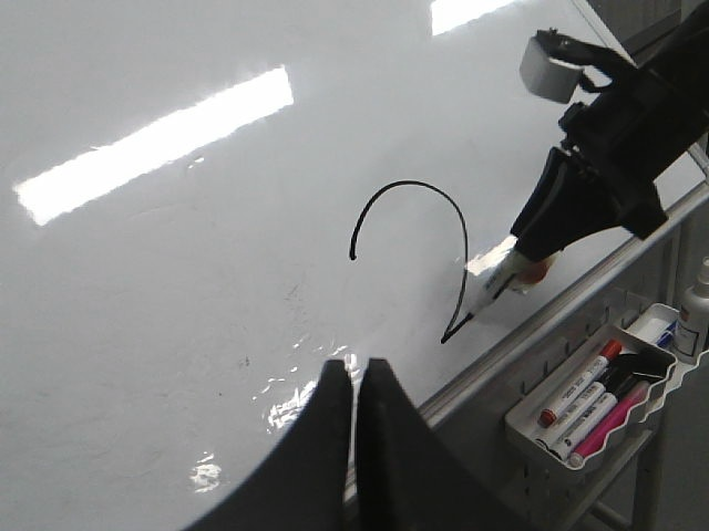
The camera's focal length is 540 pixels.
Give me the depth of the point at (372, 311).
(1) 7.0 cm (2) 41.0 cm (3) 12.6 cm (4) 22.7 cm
2
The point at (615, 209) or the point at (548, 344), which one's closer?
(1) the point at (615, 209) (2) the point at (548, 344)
1
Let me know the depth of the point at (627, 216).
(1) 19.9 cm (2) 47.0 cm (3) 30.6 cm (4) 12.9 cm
3
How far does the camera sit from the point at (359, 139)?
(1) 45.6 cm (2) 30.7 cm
1
